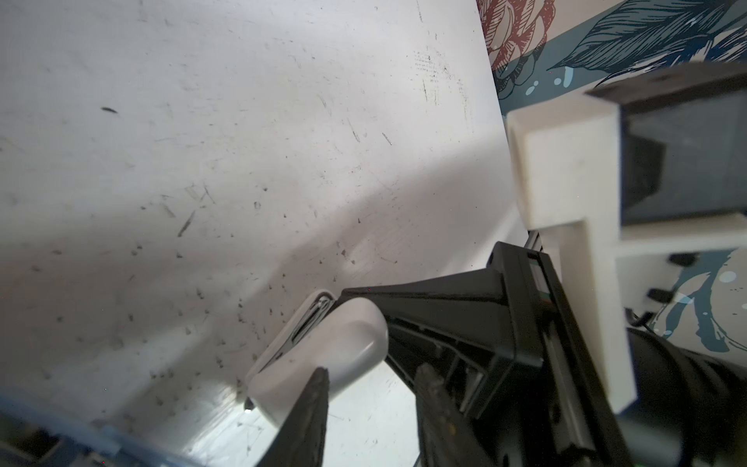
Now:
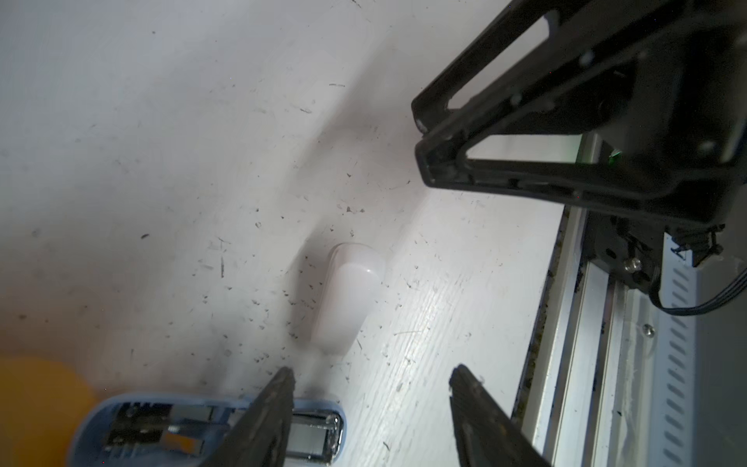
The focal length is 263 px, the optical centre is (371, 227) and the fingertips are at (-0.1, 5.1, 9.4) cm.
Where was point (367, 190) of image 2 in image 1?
[365, 245]
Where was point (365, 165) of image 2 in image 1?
[374, 223]
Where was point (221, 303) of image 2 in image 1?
[155, 269]
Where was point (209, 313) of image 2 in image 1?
[130, 273]
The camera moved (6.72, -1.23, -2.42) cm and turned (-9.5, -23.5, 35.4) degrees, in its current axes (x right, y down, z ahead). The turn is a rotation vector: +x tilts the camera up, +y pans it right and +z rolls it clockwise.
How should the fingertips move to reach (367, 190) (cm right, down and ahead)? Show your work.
Match in image 1: (365, 245)
Lens distortion: small
With the camera's turn undone = (365, 245) rotated by (9.5, 23.5, -35.4) degrees = (470, 169)
Disparity in x = 470 - 367 = 103 px
Pixels from centre = 470 - 371 = 99 px
Depth = (focal length · move right - pixels from centre · move ahead) / disparity = (263 · 6.72 - 99 · (-2.42)) / 103 = (1767.36 - (-239.58)) / 103 = 2006.94 / 103 = 19.5 cm
Right of the camera = (x - centre x) · depth / focal length = (367 - 371) · 19.5 / 263 = -0.3 cm
Down from the camera = (y - centre y) · depth / focal length = (190 - 227) · 19.5 / 263 = -2.7 cm
Offset = (right, down, depth) - fingertips = (-0.3, -2.7, 19.5) - (-0.1, 5.1, 9.4) = (-0.2, -7.8, 10.1) cm
Between the fingers? no
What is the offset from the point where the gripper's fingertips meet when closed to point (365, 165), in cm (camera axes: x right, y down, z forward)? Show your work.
Match in image 1: (374, 223)
Lens distortion: small
With the camera's turn undone = (374, 223) rotated by (9.5, 23.5, -35.4) degrees = (465, 143)
Disparity in x = 465 - 365 = 100 px
Pixels from centre = 465 - 371 = 94 px
Depth = (focal length · move right - pixels from centre · move ahead) / disparity = (263 · 6.72 - 94 · (-2.42)) / 100 = (1767.36 - (-227.48)) / 100 = 1994.84 / 100 = 19.9 cm
Right of the camera ≈ -0.4 cm
Down from the camera ≈ -4.5 cm
Offset = (right, down, depth) - fingertips = (-0.4, -4.5, 19.9) - (-0.1, 5.1, 9.4) = (-0.3, -9.6, 10.5) cm
Between the fingers? no
